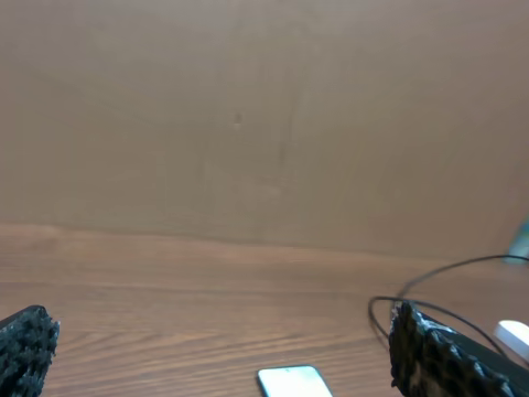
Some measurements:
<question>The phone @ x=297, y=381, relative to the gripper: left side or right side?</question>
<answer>Right.</answer>
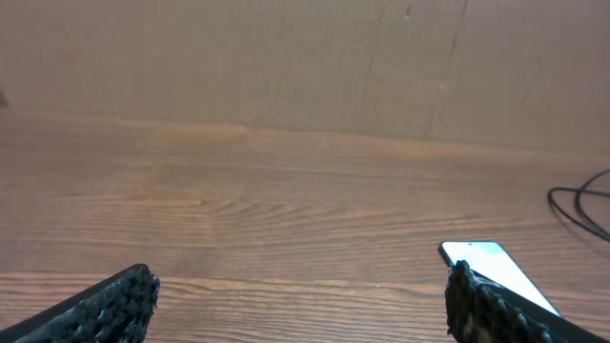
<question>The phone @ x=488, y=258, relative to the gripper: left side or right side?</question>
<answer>Right.</answer>
